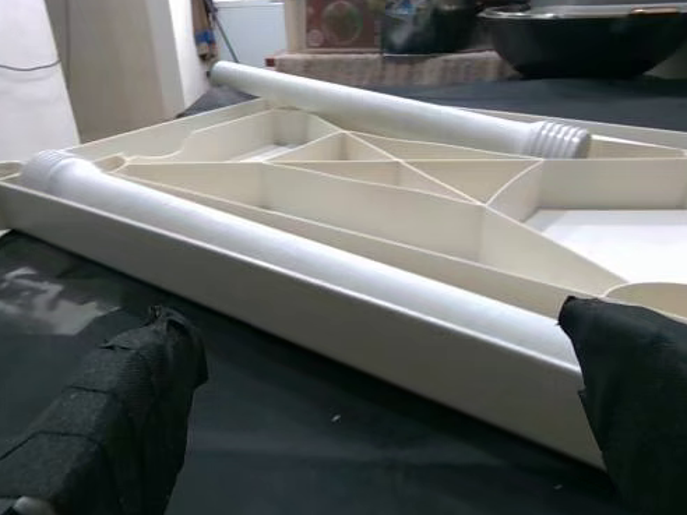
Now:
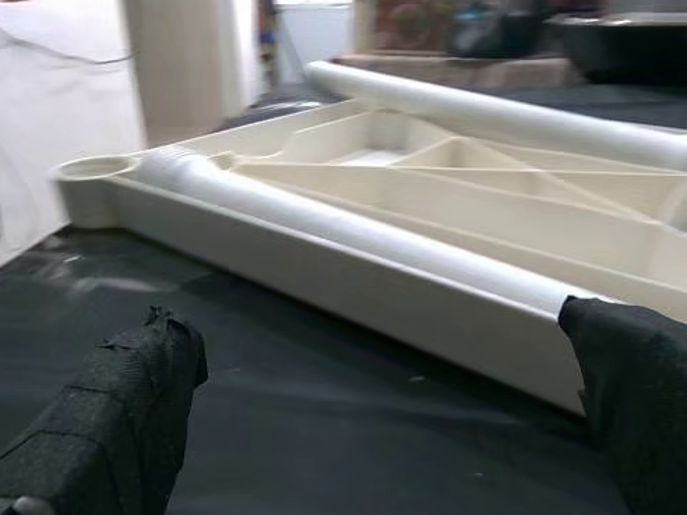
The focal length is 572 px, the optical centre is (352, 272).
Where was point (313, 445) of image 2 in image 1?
[203, 506]
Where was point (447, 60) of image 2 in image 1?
[381, 57]
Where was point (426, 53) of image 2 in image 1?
[360, 50]
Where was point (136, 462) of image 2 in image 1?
on the gripper
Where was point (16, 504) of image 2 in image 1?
on the gripper
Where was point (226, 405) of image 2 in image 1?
hidden
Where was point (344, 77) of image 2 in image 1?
[263, 83]
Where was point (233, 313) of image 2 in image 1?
hidden
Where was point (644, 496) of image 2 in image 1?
on the gripper
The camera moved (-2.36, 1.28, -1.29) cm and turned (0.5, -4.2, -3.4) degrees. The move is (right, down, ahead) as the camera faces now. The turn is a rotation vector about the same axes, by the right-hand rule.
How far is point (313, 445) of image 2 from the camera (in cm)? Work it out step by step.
Same point in image 1: (203, 506)
Lens distortion: small
Corrected for the turn = (203, 506) rotated by (-0.5, 4.2, 3.4) degrees = (233, 500)
Parallax in x = 233 − 313 = -80 px
Pixels from centre = 233 − 352 = -119 px
Depth = (focal length × move right − pixels from centre × move ahead) ÷ parallax = (572 × (-2.36) − (-119) × (-1.29)) ÷ (-80) = (-1349.92 − 153.51) ÷ (-80) = -1503.43 ÷ (-80) = 18.8 cm
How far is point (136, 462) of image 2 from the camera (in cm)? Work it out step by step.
Same point in image 1: it moves with the camera, so can't triangulate
Depth ≈ 7.4 cm
